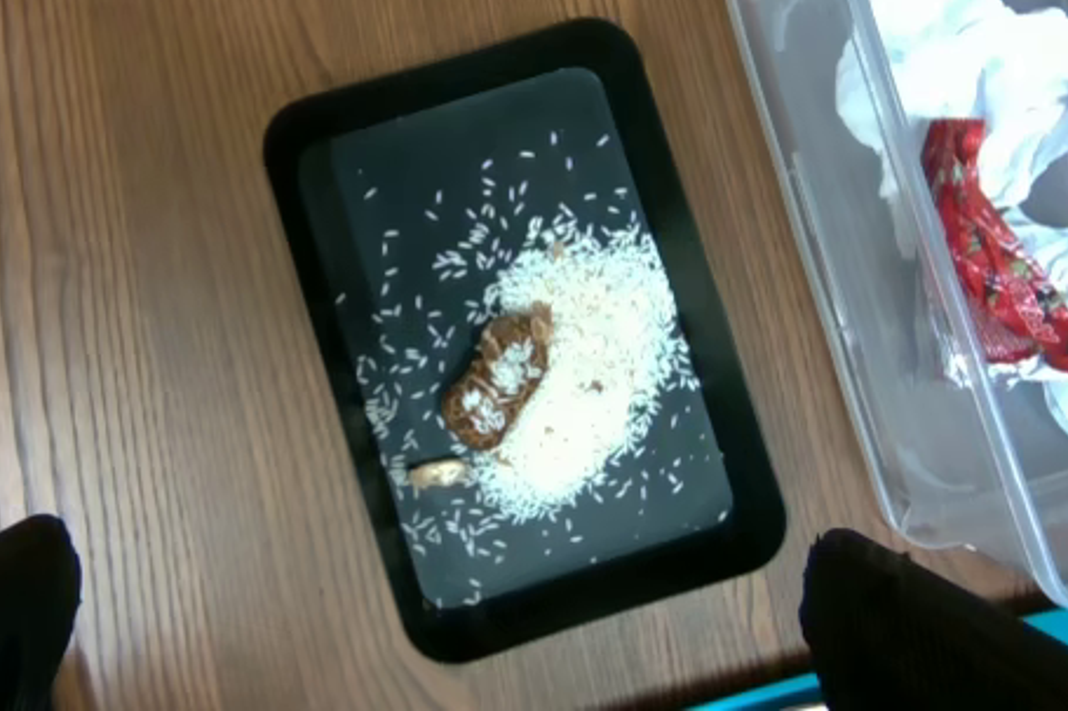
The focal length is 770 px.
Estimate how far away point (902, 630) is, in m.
0.076
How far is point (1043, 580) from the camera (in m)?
0.286
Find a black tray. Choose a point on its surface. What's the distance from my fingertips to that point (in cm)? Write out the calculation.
Where the fingertips would meet: pixel (437, 561), depth ≈ 9.5 cm
Black tray: pixel (390, 139), depth ≈ 39.6 cm
Forward = object depth − fingertip depth = 39.6 − 9.5 = 30.1 cm
Right of the fingertips ≈ -2.7 cm
Down from the fingertips ≈ -11.3 cm
Distance = √(forward² + right² + down²) = √(30.1² + (-2.7)² + (-11.3)²) = 32.3 cm
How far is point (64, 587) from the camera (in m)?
0.093
